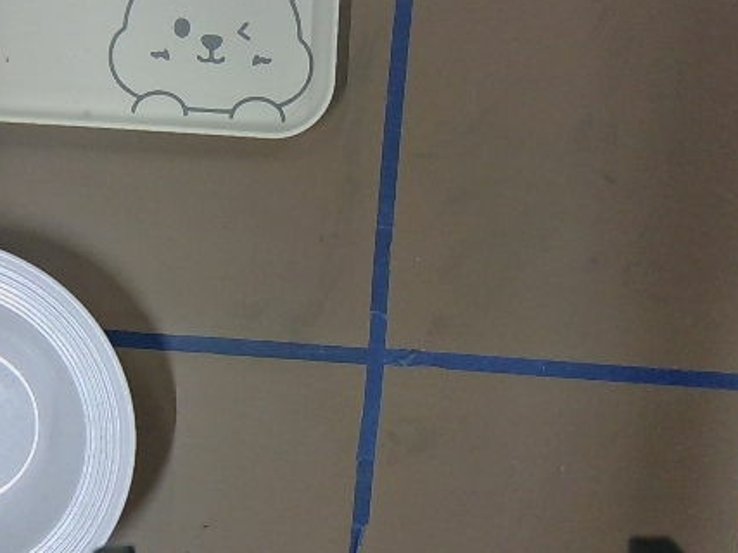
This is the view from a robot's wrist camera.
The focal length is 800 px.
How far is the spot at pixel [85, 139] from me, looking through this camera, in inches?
17.8 in
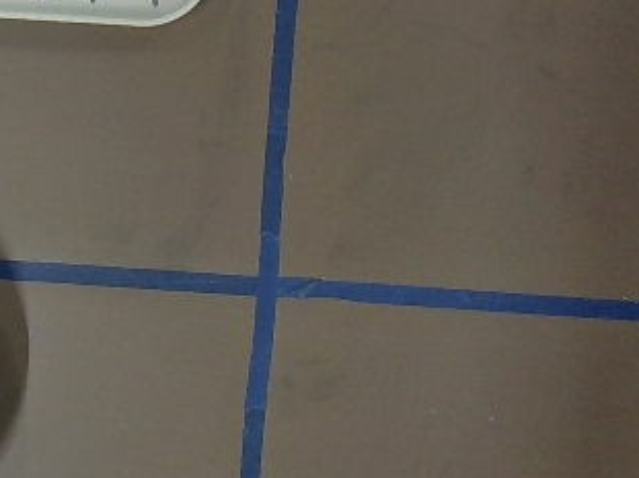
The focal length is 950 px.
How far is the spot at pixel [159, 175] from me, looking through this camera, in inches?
18.1 in
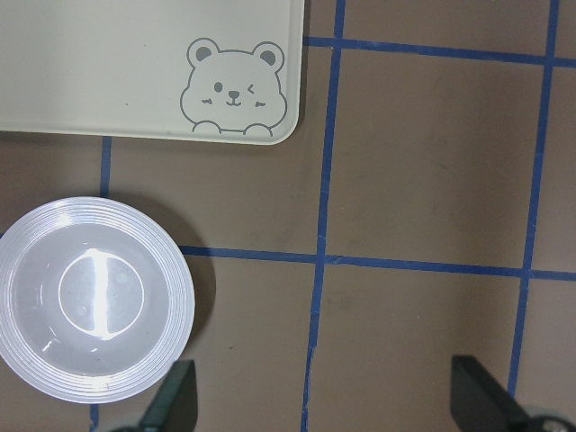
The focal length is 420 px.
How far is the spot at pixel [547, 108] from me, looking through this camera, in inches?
18.3 in
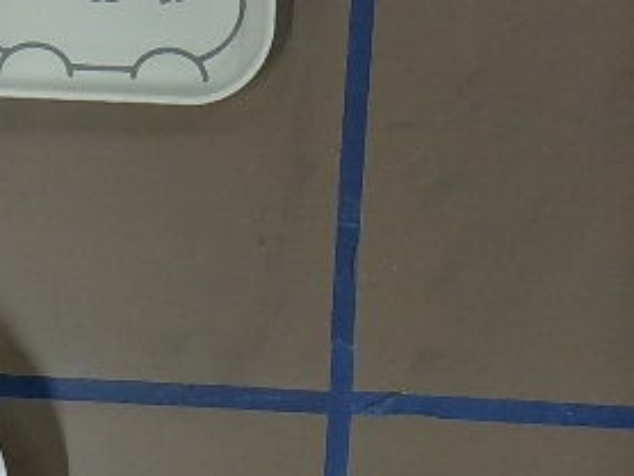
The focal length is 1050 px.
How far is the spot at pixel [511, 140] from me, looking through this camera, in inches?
17.9 in
